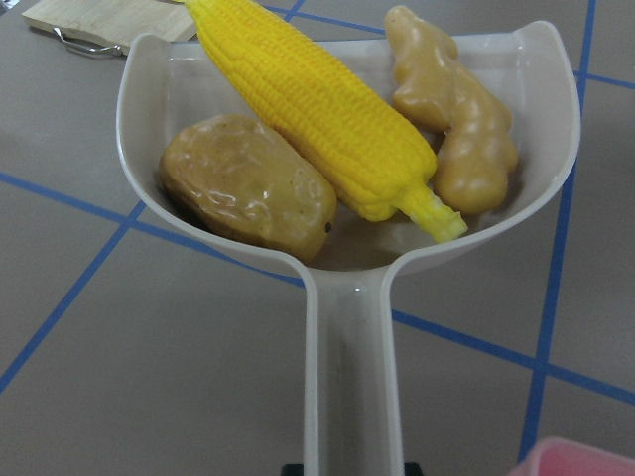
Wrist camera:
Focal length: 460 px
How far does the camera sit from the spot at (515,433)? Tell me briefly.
Looks like 13.4 in.

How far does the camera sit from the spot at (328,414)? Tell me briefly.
Looks like 5.7 in.

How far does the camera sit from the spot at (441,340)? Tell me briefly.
Looks like 15.0 in.

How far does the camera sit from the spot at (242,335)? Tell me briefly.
Looks like 15.2 in.

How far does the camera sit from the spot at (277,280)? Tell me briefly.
Looks like 16.3 in.

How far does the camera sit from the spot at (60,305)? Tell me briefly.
Looks like 15.9 in.

